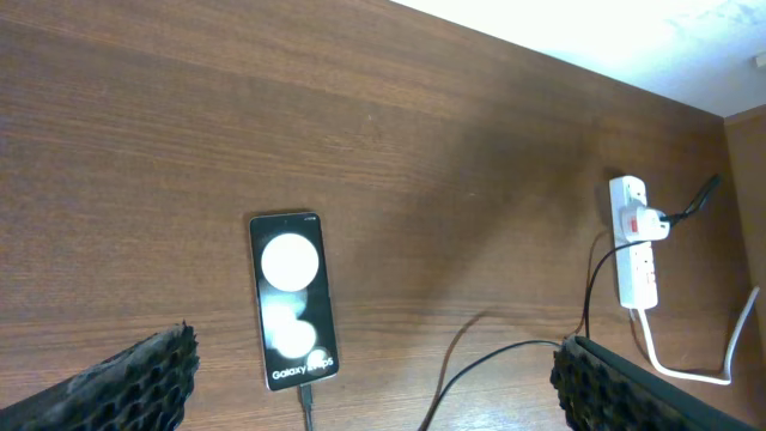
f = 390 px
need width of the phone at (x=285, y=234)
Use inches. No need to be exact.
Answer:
I'd say 3 in.
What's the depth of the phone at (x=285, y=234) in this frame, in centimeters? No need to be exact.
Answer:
39 cm from the camera.
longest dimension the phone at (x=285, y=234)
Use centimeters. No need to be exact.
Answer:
Maybe 17 cm.
